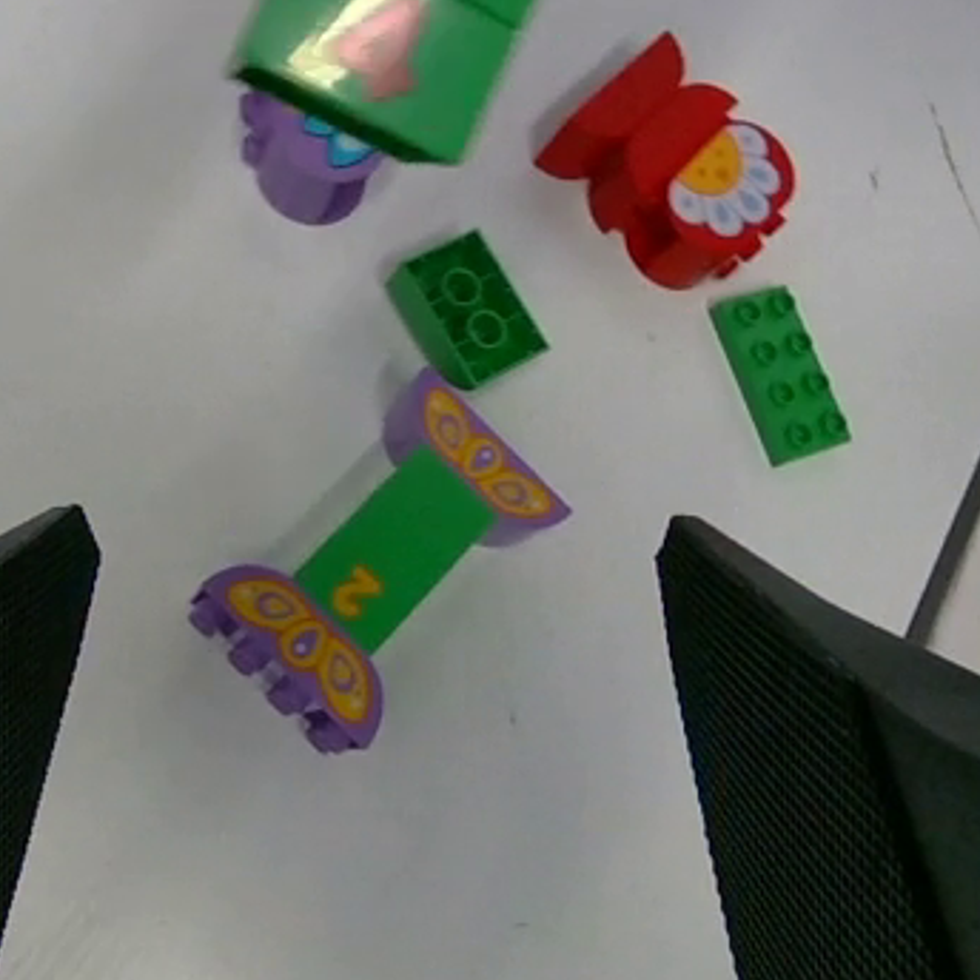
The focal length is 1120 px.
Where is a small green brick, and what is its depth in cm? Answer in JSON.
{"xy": [764, 334], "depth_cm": 41.0}
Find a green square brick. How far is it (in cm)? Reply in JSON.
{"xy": [346, 15], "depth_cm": 13.7}
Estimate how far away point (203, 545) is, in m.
0.335
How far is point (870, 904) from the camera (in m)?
0.082
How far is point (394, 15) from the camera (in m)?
0.138
